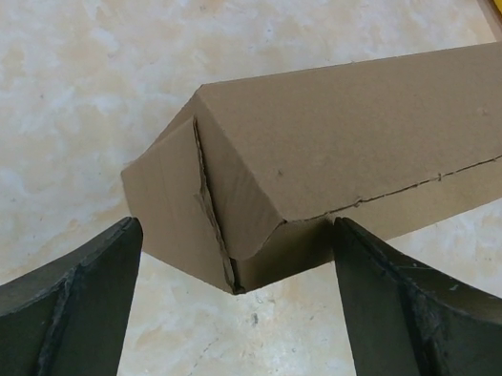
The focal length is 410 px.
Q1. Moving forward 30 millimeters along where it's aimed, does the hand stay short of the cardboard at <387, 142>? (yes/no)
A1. no

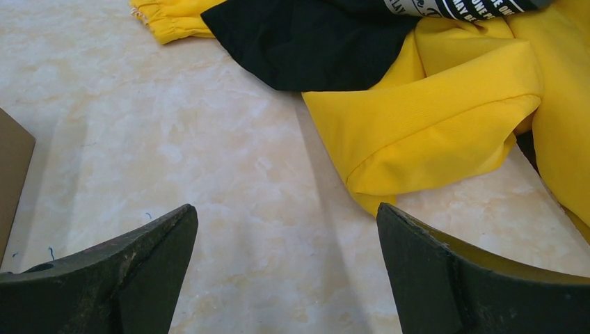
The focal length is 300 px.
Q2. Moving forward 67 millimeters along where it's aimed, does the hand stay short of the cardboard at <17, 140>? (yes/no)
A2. yes

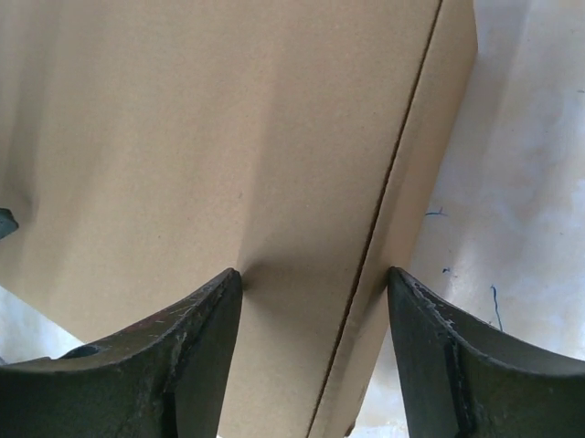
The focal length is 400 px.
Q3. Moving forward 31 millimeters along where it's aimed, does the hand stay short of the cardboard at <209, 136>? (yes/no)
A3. yes

